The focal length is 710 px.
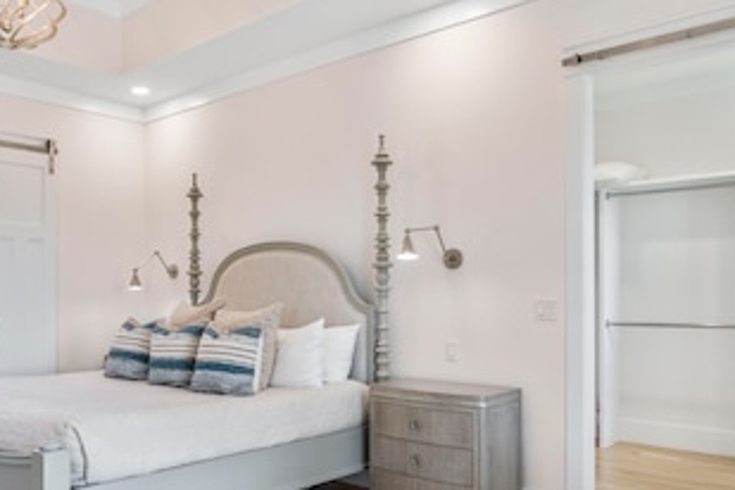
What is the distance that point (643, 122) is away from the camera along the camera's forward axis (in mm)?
5767

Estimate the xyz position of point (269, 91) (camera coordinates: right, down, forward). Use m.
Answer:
(-0.70, -1.06, 5.02)

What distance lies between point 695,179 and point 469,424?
2982 mm

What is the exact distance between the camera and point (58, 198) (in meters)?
5.40

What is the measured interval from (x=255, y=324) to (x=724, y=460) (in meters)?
3.55

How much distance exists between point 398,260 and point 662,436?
9.41 ft

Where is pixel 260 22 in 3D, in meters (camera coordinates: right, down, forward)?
(-0.65, -1.30, 4.24)

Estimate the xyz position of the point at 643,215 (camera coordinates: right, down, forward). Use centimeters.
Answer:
(213, -22, 581)

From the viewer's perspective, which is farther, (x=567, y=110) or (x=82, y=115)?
(x=82, y=115)

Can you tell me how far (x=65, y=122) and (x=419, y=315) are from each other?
3.30 meters

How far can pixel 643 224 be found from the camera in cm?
581

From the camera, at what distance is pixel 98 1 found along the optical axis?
504cm

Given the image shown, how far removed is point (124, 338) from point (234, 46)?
200 centimetres

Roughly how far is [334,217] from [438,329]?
1.05 meters

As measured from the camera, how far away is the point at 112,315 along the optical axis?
572cm

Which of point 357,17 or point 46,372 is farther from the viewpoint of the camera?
point 46,372

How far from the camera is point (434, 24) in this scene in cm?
416

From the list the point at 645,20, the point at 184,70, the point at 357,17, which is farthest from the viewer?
the point at 184,70

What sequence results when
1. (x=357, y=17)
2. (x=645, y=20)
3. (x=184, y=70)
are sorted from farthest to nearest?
(x=184, y=70)
(x=357, y=17)
(x=645, y=20)

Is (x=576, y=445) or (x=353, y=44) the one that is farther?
(x=353, y=44)

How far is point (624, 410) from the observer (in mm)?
5809

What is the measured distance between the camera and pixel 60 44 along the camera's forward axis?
4.85 m

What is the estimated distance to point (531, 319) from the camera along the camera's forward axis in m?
3.72
